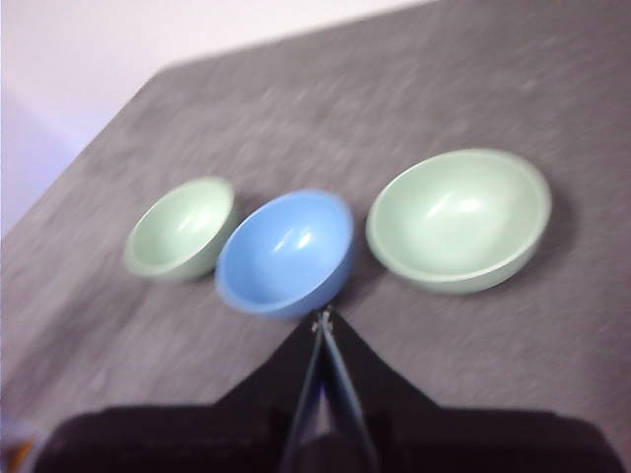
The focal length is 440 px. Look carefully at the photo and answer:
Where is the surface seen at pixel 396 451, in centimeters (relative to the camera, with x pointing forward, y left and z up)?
(5.6, -0.9, -2.7)

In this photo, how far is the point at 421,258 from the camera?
0.39 metres

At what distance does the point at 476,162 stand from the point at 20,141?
49.24 inches

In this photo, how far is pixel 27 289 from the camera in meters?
0.65

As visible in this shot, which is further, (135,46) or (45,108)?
(45,108)

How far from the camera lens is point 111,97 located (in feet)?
3.68

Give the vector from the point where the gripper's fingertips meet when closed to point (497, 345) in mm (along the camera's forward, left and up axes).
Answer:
(192, -127, -55)

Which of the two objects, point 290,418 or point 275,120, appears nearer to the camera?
point 290,418

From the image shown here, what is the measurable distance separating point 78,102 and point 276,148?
81.3cm

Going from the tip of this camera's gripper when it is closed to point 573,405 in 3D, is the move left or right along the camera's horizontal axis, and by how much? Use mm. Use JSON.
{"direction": "right", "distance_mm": 159}

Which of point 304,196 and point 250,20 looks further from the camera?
point 250,20

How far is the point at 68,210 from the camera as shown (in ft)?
2.52

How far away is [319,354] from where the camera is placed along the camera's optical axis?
10.9cm

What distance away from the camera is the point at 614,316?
305mm

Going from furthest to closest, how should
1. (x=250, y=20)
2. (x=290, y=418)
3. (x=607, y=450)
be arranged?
(x=250, y=20), (x=290, y=418), (x=607, y=450)

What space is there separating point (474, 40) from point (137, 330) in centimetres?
54.9

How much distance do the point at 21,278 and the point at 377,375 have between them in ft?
2.49

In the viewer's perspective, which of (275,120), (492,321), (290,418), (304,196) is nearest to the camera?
(290,418)

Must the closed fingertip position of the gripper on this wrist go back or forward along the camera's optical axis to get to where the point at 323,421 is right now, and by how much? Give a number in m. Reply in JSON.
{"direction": "forward", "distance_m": 0.205}

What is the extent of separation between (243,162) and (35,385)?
1.211 feet

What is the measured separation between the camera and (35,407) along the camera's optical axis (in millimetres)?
482

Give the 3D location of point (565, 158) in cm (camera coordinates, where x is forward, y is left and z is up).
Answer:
(40.7, -22.0, 7.0)

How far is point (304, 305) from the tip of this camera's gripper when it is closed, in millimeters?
236

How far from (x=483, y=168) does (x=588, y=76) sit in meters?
0.19

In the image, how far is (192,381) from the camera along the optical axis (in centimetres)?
41.8

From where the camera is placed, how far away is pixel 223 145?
68.5 centimetres

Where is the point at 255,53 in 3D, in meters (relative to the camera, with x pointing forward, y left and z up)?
(0.870, 0.132, 0.354)
